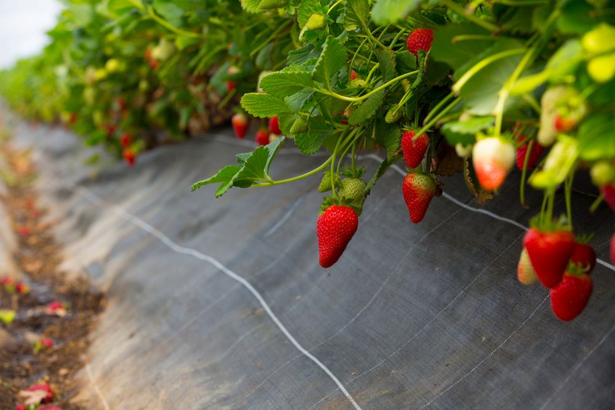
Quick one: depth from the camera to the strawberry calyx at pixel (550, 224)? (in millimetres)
588 millimetres
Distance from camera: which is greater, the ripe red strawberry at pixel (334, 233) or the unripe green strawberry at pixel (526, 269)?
the ripe red strawberry
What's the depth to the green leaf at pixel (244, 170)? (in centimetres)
72.3 centimetres
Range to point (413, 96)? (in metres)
0.749 metres
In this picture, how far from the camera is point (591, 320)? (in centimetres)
66.7 centimetres
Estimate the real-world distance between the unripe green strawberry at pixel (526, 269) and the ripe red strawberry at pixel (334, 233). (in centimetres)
16.5 centimetres
